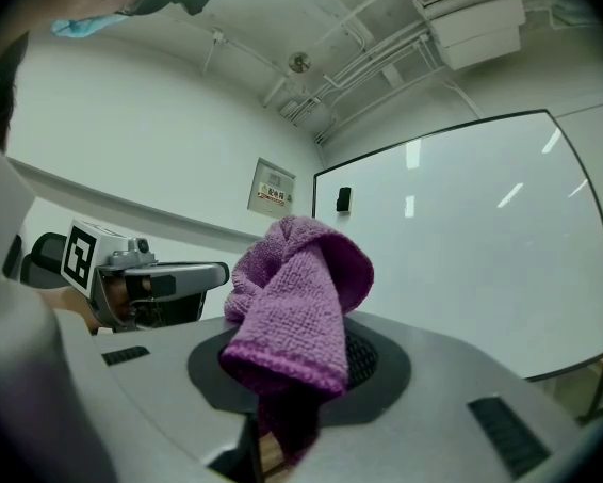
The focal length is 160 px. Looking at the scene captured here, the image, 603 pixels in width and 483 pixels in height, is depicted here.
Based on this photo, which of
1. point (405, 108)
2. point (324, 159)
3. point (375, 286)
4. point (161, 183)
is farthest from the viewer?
point (324, 159)

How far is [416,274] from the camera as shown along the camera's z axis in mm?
445

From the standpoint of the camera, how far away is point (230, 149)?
122.3 cm

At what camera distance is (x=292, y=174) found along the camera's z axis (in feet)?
5.527

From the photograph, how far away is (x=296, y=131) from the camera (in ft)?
5.959

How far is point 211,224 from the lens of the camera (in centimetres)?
108.9

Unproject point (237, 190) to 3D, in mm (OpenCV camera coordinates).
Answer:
(-544, -425, 1246)

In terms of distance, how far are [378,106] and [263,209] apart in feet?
6.080

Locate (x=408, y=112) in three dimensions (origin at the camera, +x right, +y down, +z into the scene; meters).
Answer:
(1.125, -1.320, 1.169)

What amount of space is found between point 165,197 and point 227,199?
0.461 m

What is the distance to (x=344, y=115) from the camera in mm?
1776

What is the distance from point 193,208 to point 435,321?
142.1 centimetres

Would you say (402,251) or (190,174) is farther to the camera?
(190,174)

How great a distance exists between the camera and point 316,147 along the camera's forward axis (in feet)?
6.733

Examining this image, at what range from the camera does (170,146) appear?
88.6 centimetres

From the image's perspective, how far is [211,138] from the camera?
1.102 metres

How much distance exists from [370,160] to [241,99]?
5.470ft

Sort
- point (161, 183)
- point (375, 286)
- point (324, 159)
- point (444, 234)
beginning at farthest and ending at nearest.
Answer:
1. point (324, 159)
2. point (161, 183)
3. point (375, 286)
4. point (444, 234)

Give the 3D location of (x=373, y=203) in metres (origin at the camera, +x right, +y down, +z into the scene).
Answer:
(0.286, -0.149, 0.589)

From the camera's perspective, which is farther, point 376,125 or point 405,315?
point 376,125

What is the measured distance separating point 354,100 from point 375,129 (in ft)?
1.904

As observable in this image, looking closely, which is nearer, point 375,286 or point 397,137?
point 375,286

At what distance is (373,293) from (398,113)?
188.7cm
